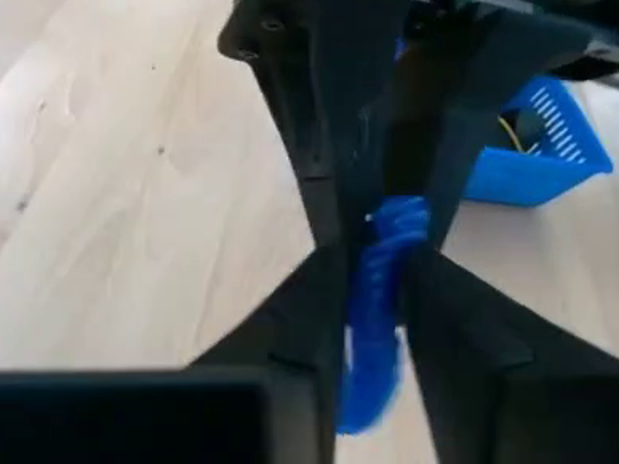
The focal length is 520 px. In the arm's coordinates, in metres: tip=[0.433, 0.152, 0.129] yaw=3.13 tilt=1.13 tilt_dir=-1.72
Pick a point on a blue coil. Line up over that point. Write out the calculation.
Blue coil: pixel (400, 218)
Spot straight below the gripper: (255, 452)
Gap right in the picture ≈ 0.003 m
Gap up in the picture ≈ 0.008 m
Picture right, in the arm's axes = (cos(yaw), sin(yaw)) = (cos(3.13), sin(3.13)) = (-1.000, 0.012)
Picture up, in the arm's axes = (-sin(yaw), cos(yaw)) = (-0.012, -1.000)
Move = gap right * picture right + gap up * picture up = 0.003 * (-1.000, 0.012) + 0.008 * (-0.012, -1.000) = (-0.003, -0.008) m
Goal = tip + move = (0.433, 0.152) + (-0.003, -0.008) = (0.430, 0.144) m
Length of the move = sqrt((-0.003)^2 + (-0.008)^2) = 0.009 m
Lined up already (within 0.02 m)? 0.009 < 0.02, so yes
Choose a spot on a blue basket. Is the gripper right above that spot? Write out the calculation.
Blue basket: pixel (517, 178)
Spot straight below the gripper: (255, 452)
Gap right in the picture ≈ 0.140 m
Gap up in the picture ≈ 0.158 m
Picture right, in the arm's axes = (cos(yaw), sin(yaw)) = (cos(3.13), sin(3.13)) = (-1.000, 0.012)
Picture up, in the arm's axes = (-sin(yaw), cos(yaw)) = (-0.012, -1.000)
Move = gap right * picture right + gap up * picture up = 0.140 * (-1.000, 0.012) + 0.158 * (-0.012, -1.000) = (-0.142, -0.156) m
Goal = tip + move = (0.433, 0.152) + (-0.142, -0.156) = (0.291, -0.004) m
Length of the move = sqrt((-0.142)^2 + (-0.156)^2) = 0.211 m
Lined up (within 0.02 m)? 0.211 >= 0.02, so no
